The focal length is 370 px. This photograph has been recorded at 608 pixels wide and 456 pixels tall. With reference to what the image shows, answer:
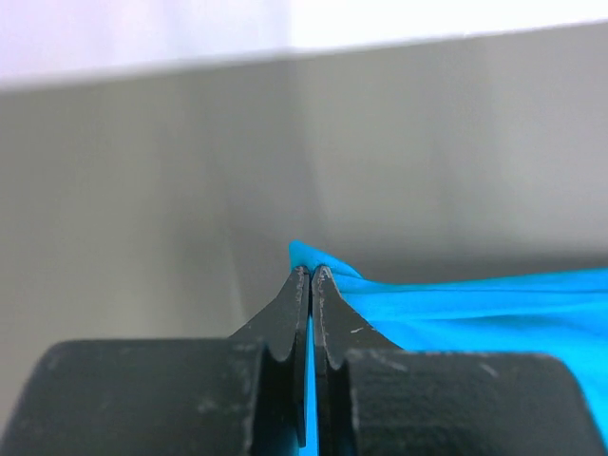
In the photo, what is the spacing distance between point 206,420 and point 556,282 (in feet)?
0.803

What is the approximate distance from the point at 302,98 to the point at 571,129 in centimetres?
17.4

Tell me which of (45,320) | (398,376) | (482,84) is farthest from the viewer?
(482,84)

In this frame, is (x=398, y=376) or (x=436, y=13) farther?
(x=436, y=13)

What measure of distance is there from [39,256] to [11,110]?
87mm

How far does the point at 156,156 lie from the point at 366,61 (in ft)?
0.464

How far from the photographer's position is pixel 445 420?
30 millimetres

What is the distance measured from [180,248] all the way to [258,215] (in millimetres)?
50

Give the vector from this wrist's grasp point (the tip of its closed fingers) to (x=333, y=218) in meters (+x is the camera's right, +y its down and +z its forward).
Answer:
(0.014, -0.026, 0.075)

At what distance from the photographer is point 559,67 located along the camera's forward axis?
23.8 centimetres

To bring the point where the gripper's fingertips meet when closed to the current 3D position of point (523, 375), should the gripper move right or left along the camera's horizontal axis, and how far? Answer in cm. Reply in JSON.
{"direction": "right", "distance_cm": 1.8}

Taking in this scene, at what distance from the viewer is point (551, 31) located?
23.9 centimetres

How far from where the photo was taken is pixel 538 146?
23.5 centimetres

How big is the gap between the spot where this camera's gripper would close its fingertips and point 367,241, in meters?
0.084

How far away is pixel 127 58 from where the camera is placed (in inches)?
8.62

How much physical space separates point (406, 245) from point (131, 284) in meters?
0.165

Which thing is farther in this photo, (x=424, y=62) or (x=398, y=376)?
(x=424, y=62)

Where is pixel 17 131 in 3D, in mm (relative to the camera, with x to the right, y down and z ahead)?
(-171, -57, 216)

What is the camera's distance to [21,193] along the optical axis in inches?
8.43

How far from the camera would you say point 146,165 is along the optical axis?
0.219m

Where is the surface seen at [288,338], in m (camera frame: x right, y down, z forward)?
(-0.004, 0.023, 0.079)

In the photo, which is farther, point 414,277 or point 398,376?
point 414,277

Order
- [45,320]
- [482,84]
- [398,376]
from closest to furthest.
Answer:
[398,376] → [45,320] → [482,84]

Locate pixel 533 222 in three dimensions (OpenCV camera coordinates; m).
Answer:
(0.141, -0.004, 0.232)

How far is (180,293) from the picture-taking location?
0.712ft

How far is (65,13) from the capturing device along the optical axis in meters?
0.182

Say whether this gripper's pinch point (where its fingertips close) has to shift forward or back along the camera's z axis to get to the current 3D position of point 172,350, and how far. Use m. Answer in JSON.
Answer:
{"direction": "back", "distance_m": 0.115}
